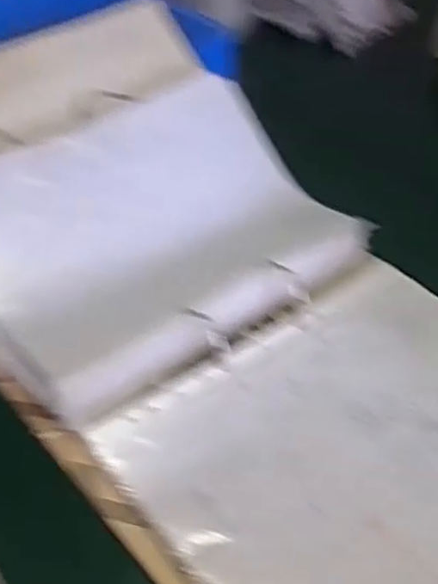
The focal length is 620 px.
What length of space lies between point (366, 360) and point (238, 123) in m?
0.255

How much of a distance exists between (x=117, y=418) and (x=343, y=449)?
16.3cm

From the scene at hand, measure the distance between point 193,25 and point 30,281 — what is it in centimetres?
34.3

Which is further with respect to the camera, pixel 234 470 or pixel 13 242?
pixel 13 242

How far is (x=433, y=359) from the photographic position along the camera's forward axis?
469 mm

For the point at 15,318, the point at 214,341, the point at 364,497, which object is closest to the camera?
the point at 364,497

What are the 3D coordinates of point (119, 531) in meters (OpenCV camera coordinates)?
(-0.067, 0.161, 0.396)

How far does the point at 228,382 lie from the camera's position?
46.1cm

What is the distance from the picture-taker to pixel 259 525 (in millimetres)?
384

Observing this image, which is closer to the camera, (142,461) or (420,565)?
(420,565)

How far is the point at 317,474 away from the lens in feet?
1.352

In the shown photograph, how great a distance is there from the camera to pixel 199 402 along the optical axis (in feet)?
1.472

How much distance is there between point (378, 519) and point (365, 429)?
69 millimetres

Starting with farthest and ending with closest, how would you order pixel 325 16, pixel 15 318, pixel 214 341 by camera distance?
1. pixel 325 16
2. pixel 15 318
3. pixel 214 341

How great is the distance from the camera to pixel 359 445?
0.427m

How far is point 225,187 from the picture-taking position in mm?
574

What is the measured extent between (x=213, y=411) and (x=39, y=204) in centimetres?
22.4

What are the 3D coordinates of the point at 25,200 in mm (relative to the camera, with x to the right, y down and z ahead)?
(-154, -68, 520)

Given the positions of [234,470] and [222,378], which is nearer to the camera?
[234,470]

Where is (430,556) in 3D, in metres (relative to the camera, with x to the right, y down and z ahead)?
(0.133, 0.166, 0.363)

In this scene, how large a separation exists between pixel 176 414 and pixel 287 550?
0.127 m

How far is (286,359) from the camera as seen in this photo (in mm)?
481

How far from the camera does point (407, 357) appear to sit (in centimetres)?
47.5
